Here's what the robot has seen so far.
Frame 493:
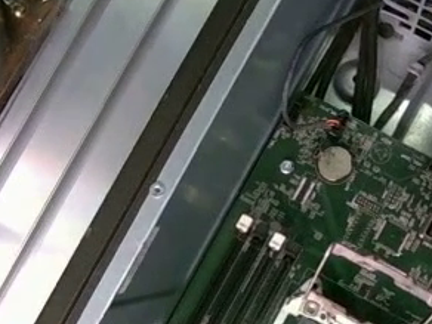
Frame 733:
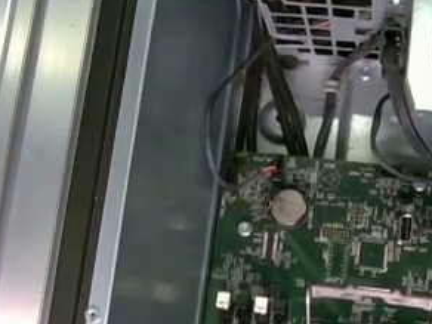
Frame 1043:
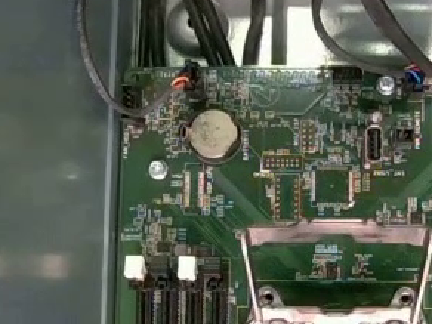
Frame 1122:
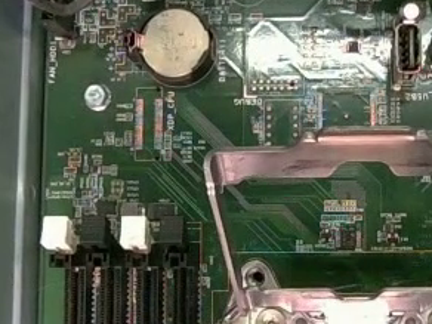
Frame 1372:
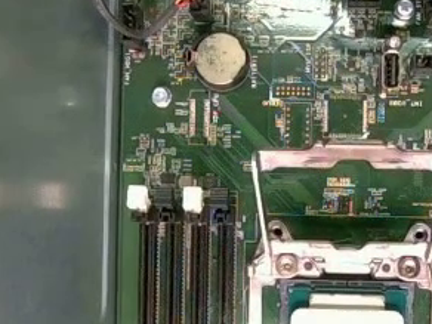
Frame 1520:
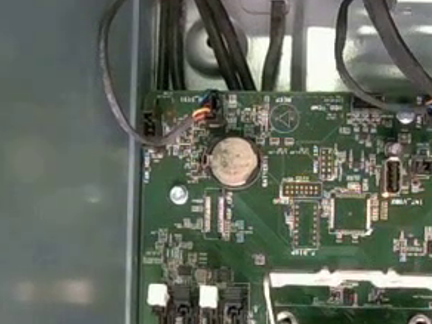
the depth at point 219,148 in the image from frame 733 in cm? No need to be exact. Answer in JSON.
{"answer_cm": 33}
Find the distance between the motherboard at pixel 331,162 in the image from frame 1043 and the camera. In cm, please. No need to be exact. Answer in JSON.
{"answer_cm": 24}
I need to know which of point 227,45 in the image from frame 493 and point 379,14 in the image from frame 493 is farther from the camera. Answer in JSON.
{"answer": "point 379,14 in the image from frame 493"}
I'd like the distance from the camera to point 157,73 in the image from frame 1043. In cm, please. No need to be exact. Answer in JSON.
{"answer_cm": 26}
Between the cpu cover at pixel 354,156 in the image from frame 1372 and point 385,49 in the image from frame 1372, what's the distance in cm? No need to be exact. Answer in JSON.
{"answer_cm": 4}
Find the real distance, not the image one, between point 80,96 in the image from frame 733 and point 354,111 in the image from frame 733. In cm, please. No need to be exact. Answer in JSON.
{"answer_cm": 17}
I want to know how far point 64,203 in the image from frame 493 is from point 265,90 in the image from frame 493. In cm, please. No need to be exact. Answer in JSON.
{"answer_cm": 16}
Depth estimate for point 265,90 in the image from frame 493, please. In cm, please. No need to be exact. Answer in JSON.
{"answer_cm": 29}
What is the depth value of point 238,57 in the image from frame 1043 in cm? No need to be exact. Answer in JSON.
{"answer_cm": 27}
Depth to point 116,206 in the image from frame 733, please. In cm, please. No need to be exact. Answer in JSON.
{"answer_cm": 19}
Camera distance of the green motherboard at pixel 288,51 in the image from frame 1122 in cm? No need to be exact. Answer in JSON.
{"answer_cm": 17}
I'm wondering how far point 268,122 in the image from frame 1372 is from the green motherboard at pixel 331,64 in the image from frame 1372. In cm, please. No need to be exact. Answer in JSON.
{"answer_cm": 3}
